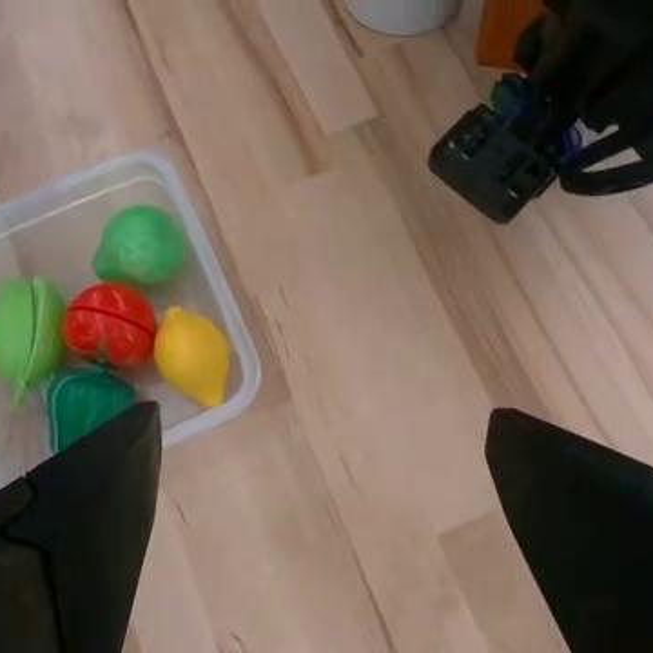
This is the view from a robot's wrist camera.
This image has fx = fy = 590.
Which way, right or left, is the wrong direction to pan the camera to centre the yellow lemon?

Right

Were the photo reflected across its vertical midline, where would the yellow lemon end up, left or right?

Right

